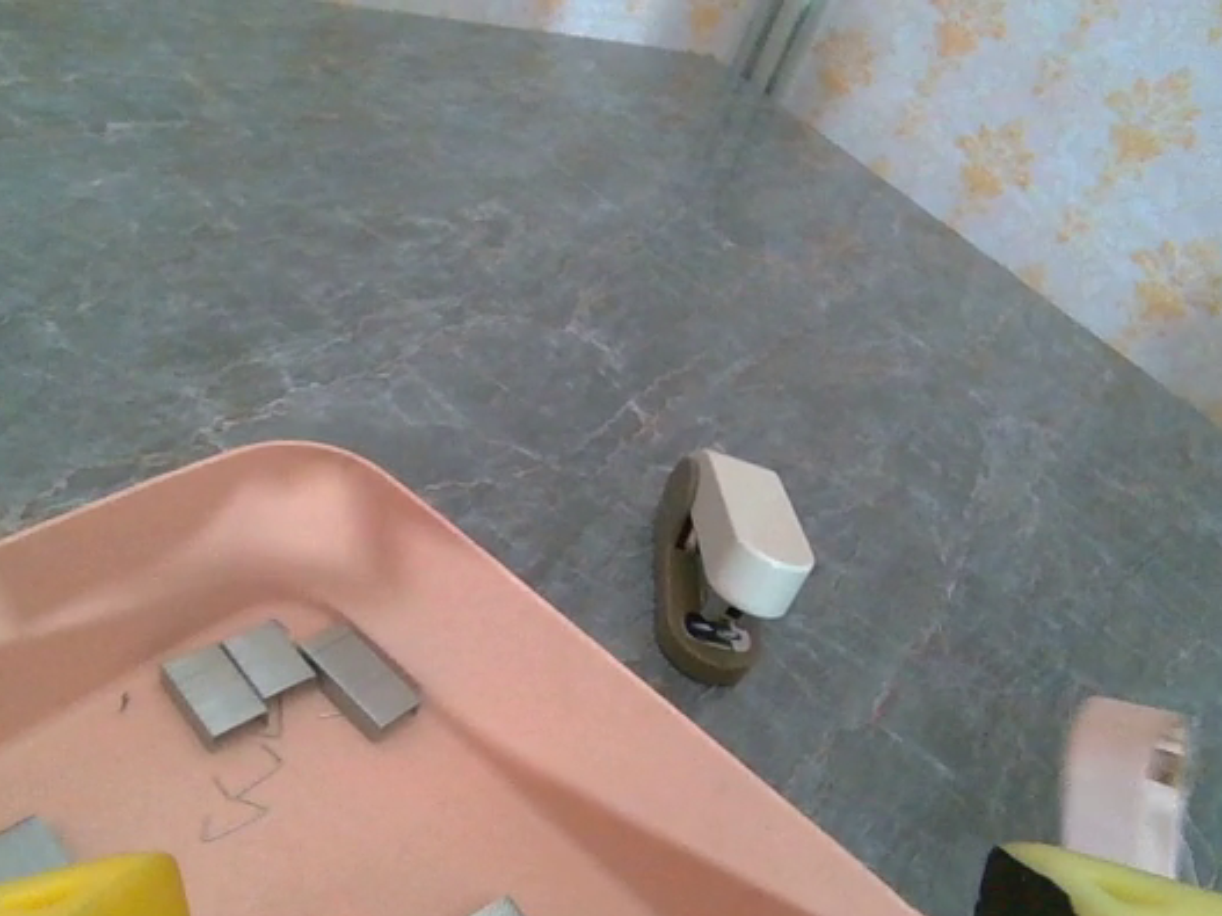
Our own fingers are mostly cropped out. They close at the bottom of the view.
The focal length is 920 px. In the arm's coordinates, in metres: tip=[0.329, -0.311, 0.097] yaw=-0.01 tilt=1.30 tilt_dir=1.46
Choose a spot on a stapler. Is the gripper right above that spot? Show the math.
Stapler: pixel (731, 546)
Spot straight below the gripper: below the image
Offset right in the image ≈ 0.053 m
Offset up in the image ≈ 0.117 m
Image right, in the arm's axes = (cos(yaw), sin(yaw)) = (cos(-0.01), sin(-0.01)) = (1.000, -0.010)
Image up, in the arm's axes = (-sin(yaw), cos(yaw)) = (0.010, 1.000)
Move = offset right × image right + offset up × image up = 0.053 × (1.000, -0.010) + 0.117 × (0.010, 1.000) = (0.054, 0.116) m
New position = tip + move = (0.329, -0.311) + (0.054, 0.116) = (0.383, -0.195) m
Distance to move = √(0.054² + 0.116²) = 0.128 m
Lined up (within 0.02 m)? 0.128 ≥ 0.02, so no
